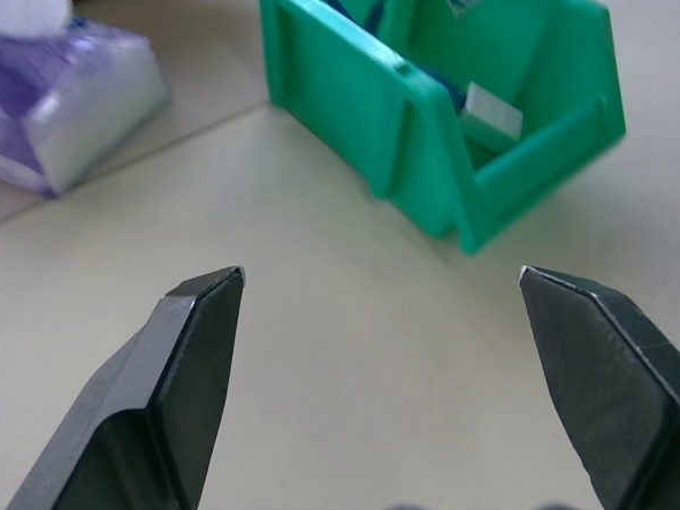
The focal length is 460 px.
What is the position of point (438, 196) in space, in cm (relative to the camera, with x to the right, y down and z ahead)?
(4.4, -2.6, 20.3)

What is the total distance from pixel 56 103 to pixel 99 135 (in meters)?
0.026

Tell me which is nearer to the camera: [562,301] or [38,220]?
[562,301]

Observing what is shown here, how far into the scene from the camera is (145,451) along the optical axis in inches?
2.44

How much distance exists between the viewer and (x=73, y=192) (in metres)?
0.228

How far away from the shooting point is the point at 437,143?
0.588ft

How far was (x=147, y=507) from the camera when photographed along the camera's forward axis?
65mm

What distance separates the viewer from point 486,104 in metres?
0.243

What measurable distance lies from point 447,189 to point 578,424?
0.417 ft

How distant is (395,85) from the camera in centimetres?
18.2

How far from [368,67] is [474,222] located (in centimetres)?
8.0

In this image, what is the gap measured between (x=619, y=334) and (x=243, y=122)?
0.783 ft

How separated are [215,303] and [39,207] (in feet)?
0.625

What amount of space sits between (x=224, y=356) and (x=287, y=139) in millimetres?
192

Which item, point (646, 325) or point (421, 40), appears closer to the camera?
point (646, 325)

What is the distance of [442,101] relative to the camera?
0.173 metres

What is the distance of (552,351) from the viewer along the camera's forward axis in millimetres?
90

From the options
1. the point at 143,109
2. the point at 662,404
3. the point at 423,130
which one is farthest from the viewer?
the point at 143,109

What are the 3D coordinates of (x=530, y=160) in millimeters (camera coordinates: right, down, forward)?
(86, -43, 202)

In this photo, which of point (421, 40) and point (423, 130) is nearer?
point (423, 130)

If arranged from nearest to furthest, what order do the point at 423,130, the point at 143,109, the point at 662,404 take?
the point at 662,404 → the point at 423,130 → the point at 143,109

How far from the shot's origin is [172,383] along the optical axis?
63mm

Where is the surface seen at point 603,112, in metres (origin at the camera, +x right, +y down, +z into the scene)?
(0.130, -0.071, 0.221)
